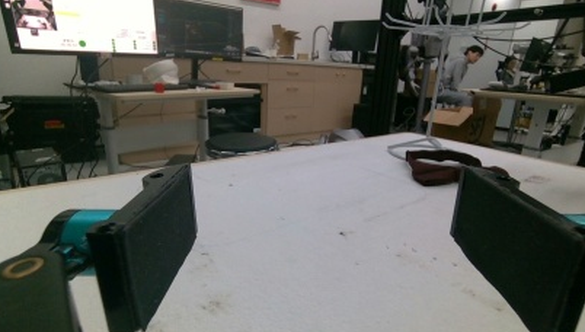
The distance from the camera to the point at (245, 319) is 0.18 m.
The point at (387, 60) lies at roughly 1.53 m from the camera.
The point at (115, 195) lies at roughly 0.33 m from the camera.
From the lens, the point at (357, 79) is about 3.10 m away.
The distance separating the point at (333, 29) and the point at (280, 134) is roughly 1.33 m.
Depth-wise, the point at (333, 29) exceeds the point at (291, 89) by 0.54 m.
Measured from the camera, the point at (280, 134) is 2.72 m away.
